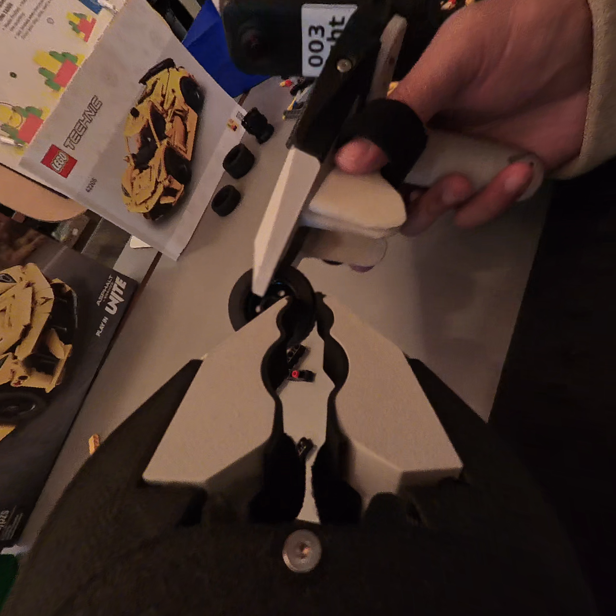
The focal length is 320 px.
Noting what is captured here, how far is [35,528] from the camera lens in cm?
38.5

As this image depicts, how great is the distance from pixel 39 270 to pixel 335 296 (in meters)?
0.405

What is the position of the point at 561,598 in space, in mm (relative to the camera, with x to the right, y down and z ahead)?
(38, 44, 45)

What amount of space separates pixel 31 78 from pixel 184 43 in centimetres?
30.7

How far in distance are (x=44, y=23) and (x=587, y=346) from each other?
0.644 metres

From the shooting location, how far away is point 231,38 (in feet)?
0.647

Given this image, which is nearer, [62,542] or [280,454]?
[62,542]

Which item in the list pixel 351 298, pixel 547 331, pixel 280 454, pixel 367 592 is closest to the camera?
pixel 367 592

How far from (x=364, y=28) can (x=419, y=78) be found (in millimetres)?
33

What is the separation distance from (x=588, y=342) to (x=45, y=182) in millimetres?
546

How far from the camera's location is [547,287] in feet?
0.558

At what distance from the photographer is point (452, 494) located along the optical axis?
59mm

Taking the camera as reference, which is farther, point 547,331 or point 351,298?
point 351,298

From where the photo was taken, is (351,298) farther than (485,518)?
Yes

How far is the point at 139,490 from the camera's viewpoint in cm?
6.0

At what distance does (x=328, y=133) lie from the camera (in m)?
0.142

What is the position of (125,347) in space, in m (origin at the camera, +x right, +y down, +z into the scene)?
(-0.261, 0.059, 0.457)

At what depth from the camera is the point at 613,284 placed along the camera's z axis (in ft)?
0.495

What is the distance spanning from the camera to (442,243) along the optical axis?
0.237 m

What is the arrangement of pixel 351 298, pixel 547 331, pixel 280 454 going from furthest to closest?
1. pixel 351 298
2. pixel 280 454
3. pixel 547 331

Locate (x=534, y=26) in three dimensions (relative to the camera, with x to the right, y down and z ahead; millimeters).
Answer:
(87, -107, 129)

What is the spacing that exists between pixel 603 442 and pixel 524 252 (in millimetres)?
116

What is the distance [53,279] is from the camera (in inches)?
17.16
